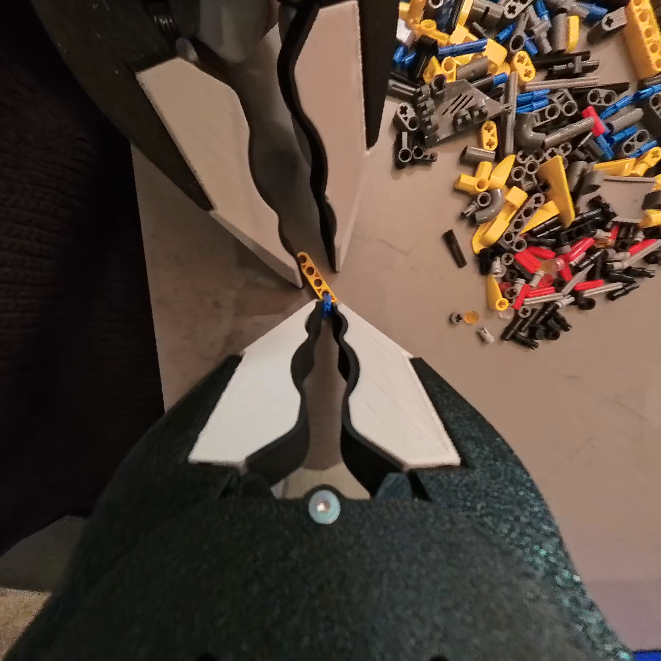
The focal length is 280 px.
What's the distance between the spot at pixel (605, 509) and the beam located at (314, 275)? Report lengths in cm.

About 26.0 centimeters

camera to the spot at pixel (605, 509) distance pls
Report lengths in cm.

About 19.6 centimeters

How far away from the viewer does the beam located at (314, 275) sit? Report lengths in cm.

About 16.4 centimeters

Estimate depth: the spot at pixel (44, 440). Report lengths in cm.

About 14.4 centimeters

Estimate the true distance between the spot at pixel (44, 440) and the spot at pixel (202, 441). Report lengths in cm.

About 14.3 centimeters

How far does the camera sit from the spot at pixel (202, 441)? Report lengths in cm.

About 6.8 centimeters

